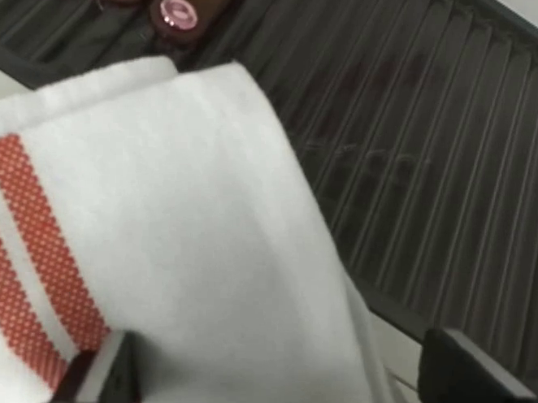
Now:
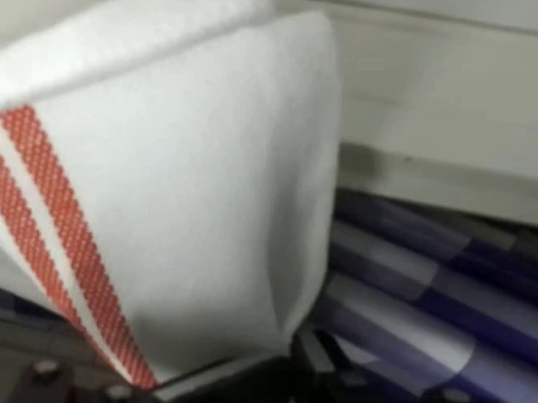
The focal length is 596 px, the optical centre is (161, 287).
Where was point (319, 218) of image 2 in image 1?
moved
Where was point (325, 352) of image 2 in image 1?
on the gripper
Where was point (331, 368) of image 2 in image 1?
on the gripper
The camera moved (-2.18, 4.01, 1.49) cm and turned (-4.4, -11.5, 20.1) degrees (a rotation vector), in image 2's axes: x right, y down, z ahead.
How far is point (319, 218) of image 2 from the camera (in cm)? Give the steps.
Same point in image 1: it moved, so can't triangulate
Depth by eye ≈ 15.4 cm
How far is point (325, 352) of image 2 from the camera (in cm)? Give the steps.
Same point in image 1: it moves with the camera, so can't triangulate
Depth by eye ≈ 14.5 cm
